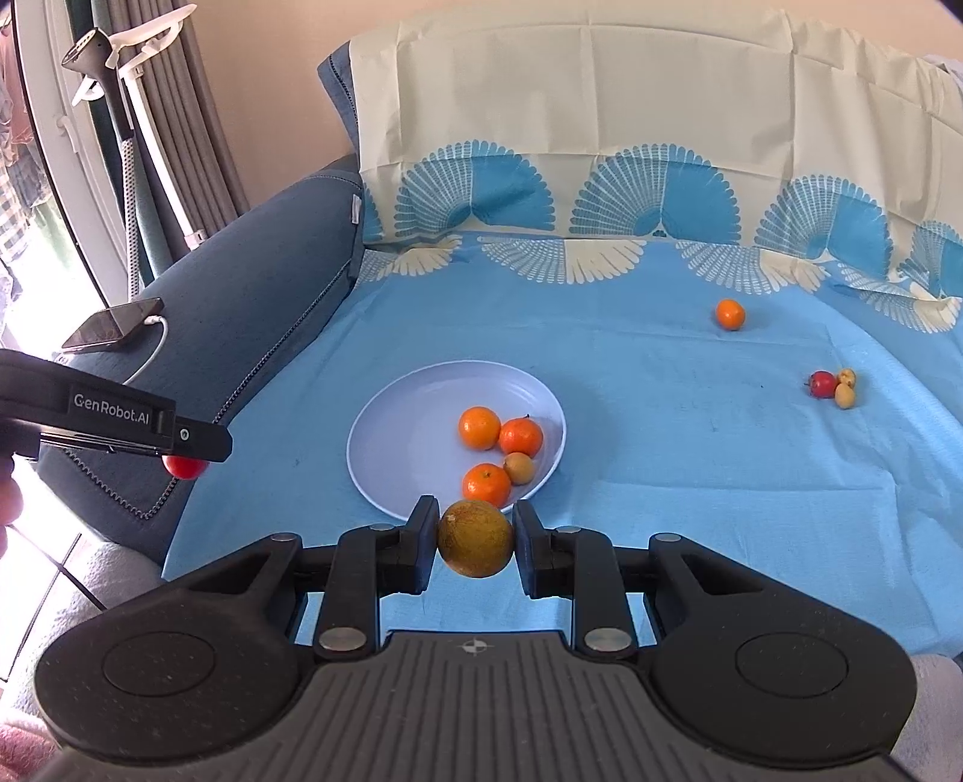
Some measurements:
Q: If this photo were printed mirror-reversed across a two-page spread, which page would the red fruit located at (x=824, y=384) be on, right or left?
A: Left.
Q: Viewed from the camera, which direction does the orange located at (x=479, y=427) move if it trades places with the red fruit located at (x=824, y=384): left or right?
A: Right.
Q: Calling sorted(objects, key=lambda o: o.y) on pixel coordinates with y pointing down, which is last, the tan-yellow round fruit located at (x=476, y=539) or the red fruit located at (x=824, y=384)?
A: The tan-yellow round fruit.
